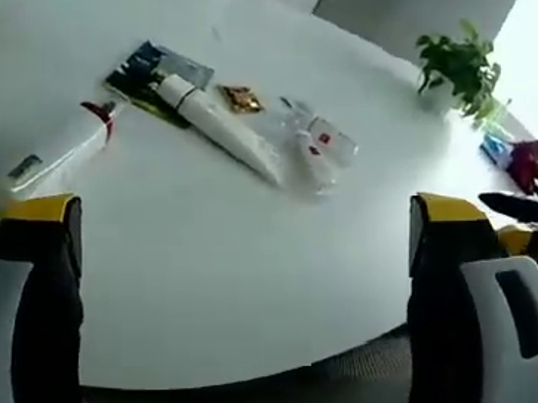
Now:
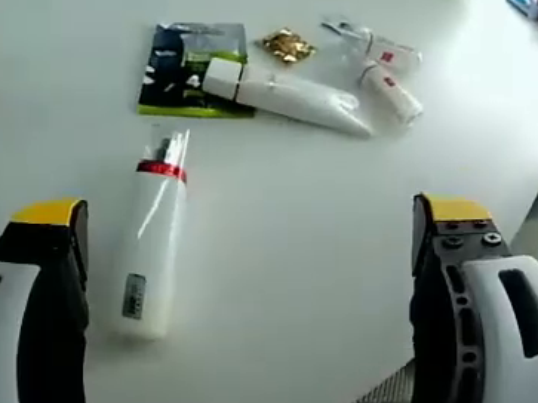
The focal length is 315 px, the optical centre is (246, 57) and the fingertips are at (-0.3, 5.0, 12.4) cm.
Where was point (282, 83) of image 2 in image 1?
[219, 114]
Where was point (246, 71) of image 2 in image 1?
[195, 93]
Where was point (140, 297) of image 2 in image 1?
[27, 170]
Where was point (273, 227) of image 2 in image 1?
[160, 203]
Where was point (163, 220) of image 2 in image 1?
[79, 139]
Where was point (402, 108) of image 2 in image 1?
[316, 175]
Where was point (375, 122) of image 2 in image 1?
[289, 179]
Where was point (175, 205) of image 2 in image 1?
[91, 137]
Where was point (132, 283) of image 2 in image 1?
[29, 161]
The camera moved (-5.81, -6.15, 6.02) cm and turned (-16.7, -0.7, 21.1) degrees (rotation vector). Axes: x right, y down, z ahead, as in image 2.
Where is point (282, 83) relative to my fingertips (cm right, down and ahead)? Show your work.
Match in image 1: (219, 114)
Lens distortion: small
With the camera's turn undone = (219, 114) rotated by (16.7, 0.7, -21.1) degrees = (228, 29)
Shift in x = 228 − 282 = -54 px
Pixels from centre = 228 − 246 = -18 px
Depth = (focal length × move right − pixels from centre × move ahead) ÷ shift = (315 × (-5.81) − (-18) × 6.02) ÷ (-54) = (-1830.15 − (-108.36)) ÷ (-54) = -1721.79 ÷ (-54) = 31.9 cm
Right of the camera = (x − centre x) × depth ÷ focal length = (282 − 246) × 31.9 ÷ 315 = 3.6 cm
Down from the camera = (y − centre y) × depth ÷ focal length = (83 − 57) × 31.9 ÷ 315 = 2.6 cm
From the fingertips = (right, down, depth) − fingertips = (3.6, 2.6, 31.9) − (-0.3, 5.0, 12.4) = (3.9, -2.4, 19.5) cm
Between the fingers? no
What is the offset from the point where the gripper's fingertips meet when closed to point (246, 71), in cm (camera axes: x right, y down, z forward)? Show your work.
Match in image 1: (195, 93)
Lens distortion: small
With the camera's turn undone = (195, 93) rotated by (16.7, 0.7, -21.1) degrees = (198, 18)
Shift in y = 18 − 71 = -53 px
Pixels from centre = 18 − 57 = -39 px
Depth = (focal length × move down − pixels from centre × move ahead) ÷ shift = (315 × (-6.15) − (-39) × 6.02) ÷ (-53) = (-1937.25 − (-234.78)) ÷ (-53) = -1702.47 ÷ (-53) = 32.1 cm
Right of the camera = (x − centre x) × depth ÷ focal length = (246 − 246) × 32.1 ÷ 315 = 0.0 cm
Down from the camera = (y − centre y) × depth ÷ focal length = (71 − 57) × 32.1 ÷ 315 = 1.4 cm
From the fingertips = (right, down, depth) − fingertips = (0.0, 1.4, 32.1) − (-0.3, 5.0, 12.4) = (0.3, -3.6, 19.7) cm
Between the fingers? no
